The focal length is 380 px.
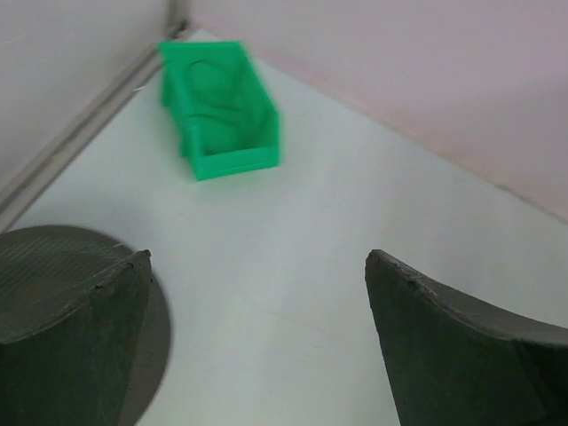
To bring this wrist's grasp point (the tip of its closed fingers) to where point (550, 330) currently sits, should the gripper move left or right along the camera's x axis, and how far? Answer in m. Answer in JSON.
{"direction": "right", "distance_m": 0.064}

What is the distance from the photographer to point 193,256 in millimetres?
433

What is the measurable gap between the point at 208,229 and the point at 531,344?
415 mm

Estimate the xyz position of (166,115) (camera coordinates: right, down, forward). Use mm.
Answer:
(-163, -134, 517)

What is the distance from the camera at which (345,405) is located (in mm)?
412

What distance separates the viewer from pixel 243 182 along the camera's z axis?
507 mm

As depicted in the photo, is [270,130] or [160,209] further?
[270,130]

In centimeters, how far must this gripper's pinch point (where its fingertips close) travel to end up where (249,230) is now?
32.8

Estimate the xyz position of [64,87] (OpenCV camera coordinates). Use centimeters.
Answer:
(-27.3, -15.6, 45.7)

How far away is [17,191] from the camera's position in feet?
1.344

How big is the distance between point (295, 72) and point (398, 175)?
9.80 inches

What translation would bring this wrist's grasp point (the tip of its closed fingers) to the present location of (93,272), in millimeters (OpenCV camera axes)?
(-158, 34, 178)

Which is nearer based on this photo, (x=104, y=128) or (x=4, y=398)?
(x=4, y=398)

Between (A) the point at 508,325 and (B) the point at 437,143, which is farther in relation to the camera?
(B) the point at 437,143

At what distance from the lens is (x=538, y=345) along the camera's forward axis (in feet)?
0.200

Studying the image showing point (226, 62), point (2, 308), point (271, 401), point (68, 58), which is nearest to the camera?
point (2, 308)

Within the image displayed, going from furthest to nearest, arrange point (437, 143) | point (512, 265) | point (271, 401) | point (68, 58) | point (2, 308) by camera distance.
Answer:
point (437, 143), point (512, 265), point (68, 58), point (271, 401), point (2, 308)

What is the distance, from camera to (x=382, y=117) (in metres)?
0.682

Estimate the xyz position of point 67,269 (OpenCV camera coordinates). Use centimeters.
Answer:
(-18.8, 4.9, 31.9)

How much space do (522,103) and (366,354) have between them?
451 millimetres

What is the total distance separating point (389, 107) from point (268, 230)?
1.132 ft

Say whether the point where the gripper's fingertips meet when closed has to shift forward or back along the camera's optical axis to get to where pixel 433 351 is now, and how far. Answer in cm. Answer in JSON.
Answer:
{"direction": "back", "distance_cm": 5.5}

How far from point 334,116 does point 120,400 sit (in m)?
0.582

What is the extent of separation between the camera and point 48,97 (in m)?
0.437

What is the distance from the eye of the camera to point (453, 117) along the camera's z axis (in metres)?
0.652

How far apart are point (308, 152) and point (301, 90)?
0.131 m

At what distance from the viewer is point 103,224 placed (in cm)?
41.4
